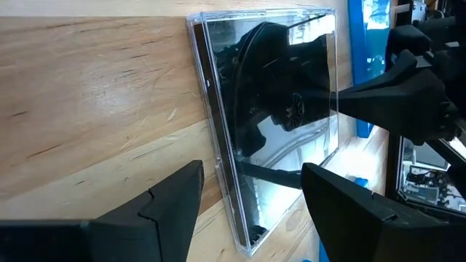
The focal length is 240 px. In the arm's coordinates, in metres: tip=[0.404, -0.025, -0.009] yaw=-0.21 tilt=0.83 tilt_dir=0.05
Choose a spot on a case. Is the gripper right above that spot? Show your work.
Case: at (277, 117)
Spot straight below the gripper: (225, 165)
Gap right in the picture ≈ 0.045 m
Gap up in the picture ≈ 0.022 m
Picture right, in the arm's axes = (cos(yaw), sin(yaw)) = (cos(-0.21), sin(-0.21)) = (0.978, -0.208)
Picture up, in the arm's axes = (-sin(yaw), cos(yaw)) = (0.208, 0.978)
Move = gap right × picture right + gap up × picture up = 0.045 × (0.978, -0.208) + 0.022 × (0.208, 0.978) = (0.049, 0.012) m
Target = tip + move = (0.404, -0.025) + (0.049, 0.012) = (0.453, -0.013) m
Distance to move = √(0.049² + 0.012²) = 0.050 m
Lined up (within 0.02 m)? 0.050 ≥ 0.02, so no
